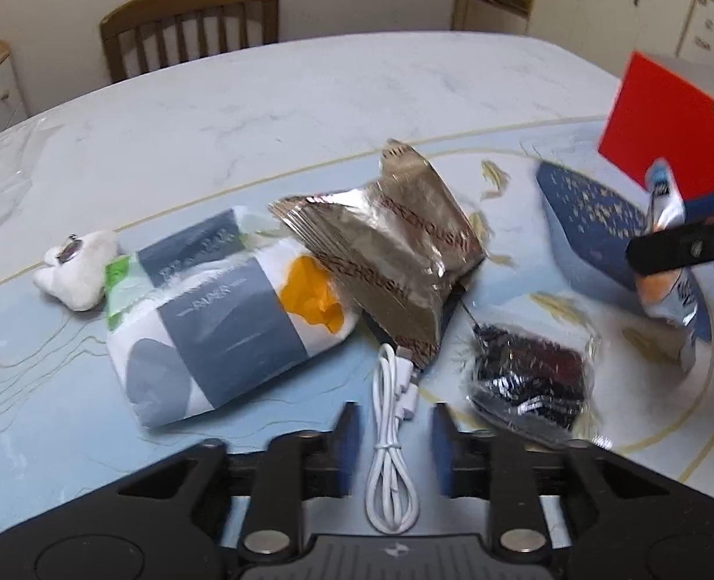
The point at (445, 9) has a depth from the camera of 46 inches.
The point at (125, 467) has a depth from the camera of 6 inches.
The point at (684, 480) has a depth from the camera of 6 inches.
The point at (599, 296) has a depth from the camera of 9 inches.
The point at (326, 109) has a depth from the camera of 14 inches.
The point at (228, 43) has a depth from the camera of 39 inches.
